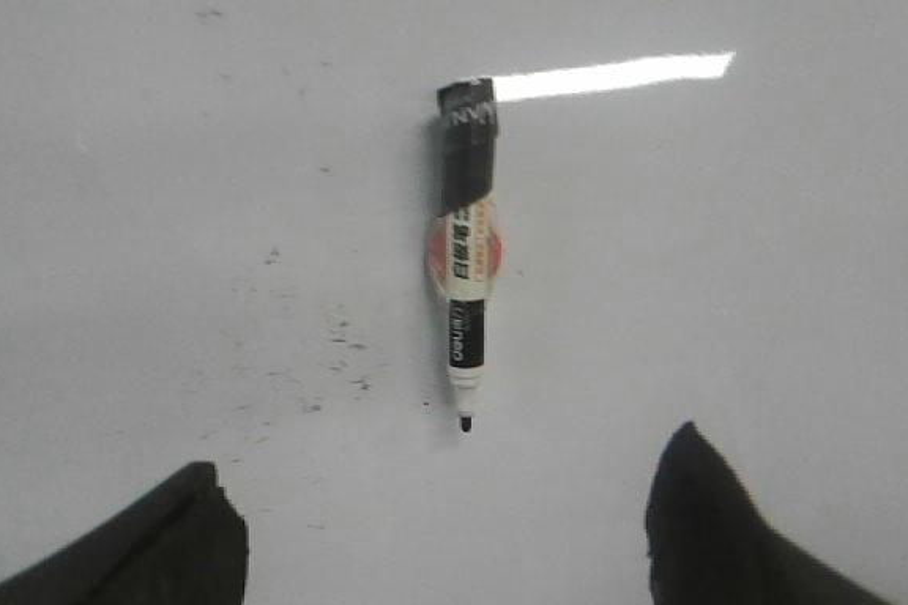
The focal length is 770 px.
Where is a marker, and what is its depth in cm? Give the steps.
Location: (465, 251)
Edges: (465, 81), (465, 430)
Span in the image = 430 - 81 = 349 px
Physical span ≈ 13.9 cm
Depth = focal length × physical span / span in the image = 770 × 13.9 / 349 = 30.7 cm
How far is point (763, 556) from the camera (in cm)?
8.5
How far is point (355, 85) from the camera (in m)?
0.30
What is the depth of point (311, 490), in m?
0.34
